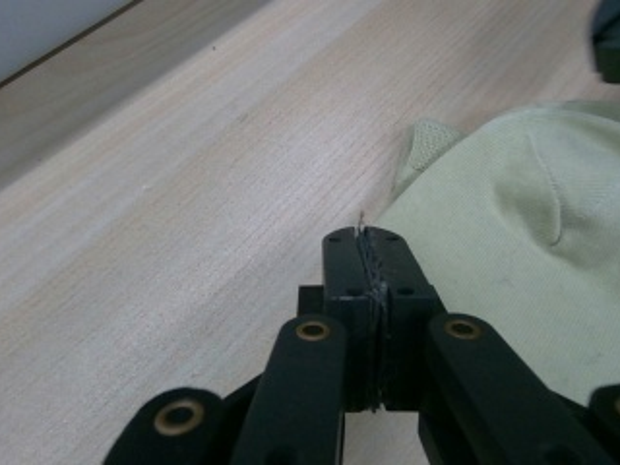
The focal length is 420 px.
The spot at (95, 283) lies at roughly 119 millimetres from the camera.
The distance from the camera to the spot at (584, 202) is 130 millimetres.
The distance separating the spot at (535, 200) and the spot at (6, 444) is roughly 162 millimetres.
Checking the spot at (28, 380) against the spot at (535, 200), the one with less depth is the spot at (28, 380).
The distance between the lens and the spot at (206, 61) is 150 millimetres.
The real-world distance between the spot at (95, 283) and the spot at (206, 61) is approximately 84 millimetres.
